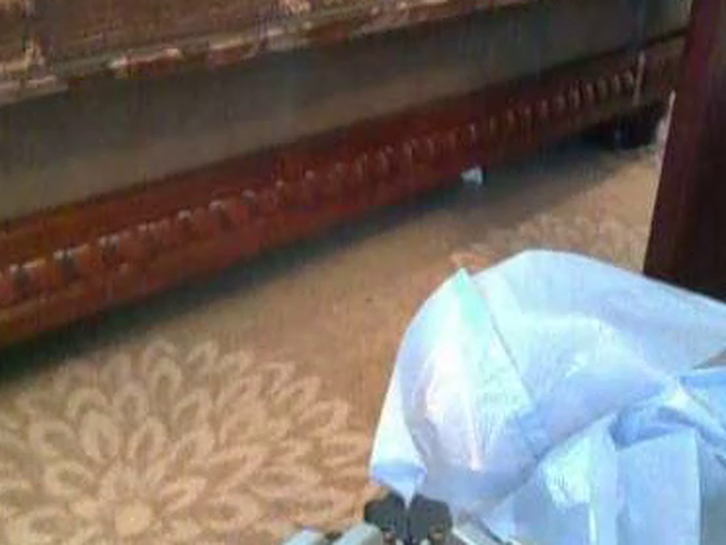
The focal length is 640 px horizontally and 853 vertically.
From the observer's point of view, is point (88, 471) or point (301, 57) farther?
point (301, 57)

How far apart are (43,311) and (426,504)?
0.534 meters

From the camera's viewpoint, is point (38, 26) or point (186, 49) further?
point (186, 49)

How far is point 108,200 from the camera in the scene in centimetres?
62.6

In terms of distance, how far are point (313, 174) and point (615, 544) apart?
23.54 inches

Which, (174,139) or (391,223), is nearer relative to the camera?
(174,139)

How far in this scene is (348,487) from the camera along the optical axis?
58.5cm

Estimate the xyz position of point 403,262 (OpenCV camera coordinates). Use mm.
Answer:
(56, -10, 887)

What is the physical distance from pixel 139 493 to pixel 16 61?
0.950ft

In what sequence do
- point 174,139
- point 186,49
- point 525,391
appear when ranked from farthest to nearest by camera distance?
point 174,139 > point 186,49 > point 525,391

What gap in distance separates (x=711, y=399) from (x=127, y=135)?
0.549 m

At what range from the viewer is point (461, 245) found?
0.928m

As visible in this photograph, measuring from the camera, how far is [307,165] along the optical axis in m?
0.750

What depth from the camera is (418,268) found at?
87.6cm

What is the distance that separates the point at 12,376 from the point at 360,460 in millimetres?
389

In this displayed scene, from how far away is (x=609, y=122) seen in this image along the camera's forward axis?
121.3 centimetres

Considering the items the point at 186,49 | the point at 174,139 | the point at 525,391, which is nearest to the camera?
the point at 525,391

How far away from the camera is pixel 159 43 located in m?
0.533

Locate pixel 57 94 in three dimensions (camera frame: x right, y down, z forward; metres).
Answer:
(-0.268, -0.117, 0.567)

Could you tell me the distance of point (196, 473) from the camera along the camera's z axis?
23.37 inches

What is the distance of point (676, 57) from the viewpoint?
1.171m

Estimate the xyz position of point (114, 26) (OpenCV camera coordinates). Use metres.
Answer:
(-0.195, -0.145, 0.509)

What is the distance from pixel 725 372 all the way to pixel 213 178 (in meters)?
0.559
